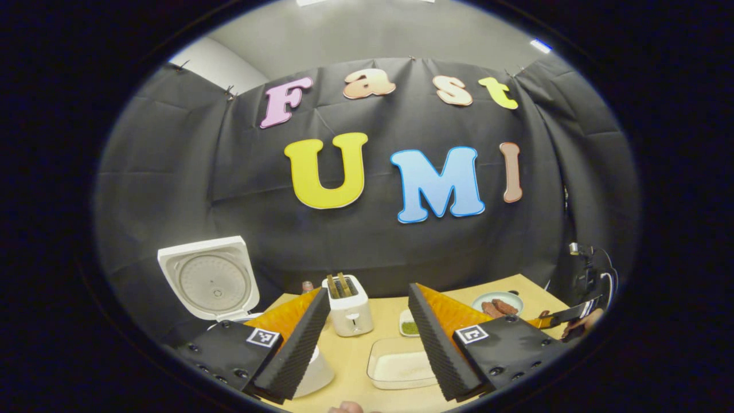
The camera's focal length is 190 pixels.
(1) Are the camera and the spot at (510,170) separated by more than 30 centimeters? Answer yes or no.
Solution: Yes.
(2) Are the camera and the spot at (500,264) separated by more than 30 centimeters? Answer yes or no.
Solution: Yes.
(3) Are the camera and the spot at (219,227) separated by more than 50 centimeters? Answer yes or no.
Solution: Yes.
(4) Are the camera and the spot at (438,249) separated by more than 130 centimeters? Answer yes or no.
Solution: No.
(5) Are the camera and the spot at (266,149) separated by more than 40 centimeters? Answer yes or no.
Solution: Yes.
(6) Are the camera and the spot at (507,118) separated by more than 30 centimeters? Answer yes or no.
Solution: Yes.
